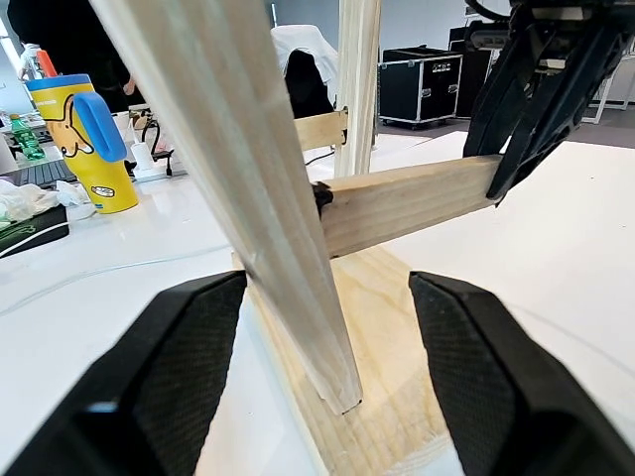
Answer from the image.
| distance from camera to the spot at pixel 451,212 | 142 mm. |
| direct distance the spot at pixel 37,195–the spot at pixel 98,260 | 345 mm. |
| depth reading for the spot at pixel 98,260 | 376 mm. |
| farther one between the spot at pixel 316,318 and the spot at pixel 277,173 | The spot at pixel 316,318. |
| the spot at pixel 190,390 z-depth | 65 mm. |
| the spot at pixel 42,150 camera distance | 1051 mm. |
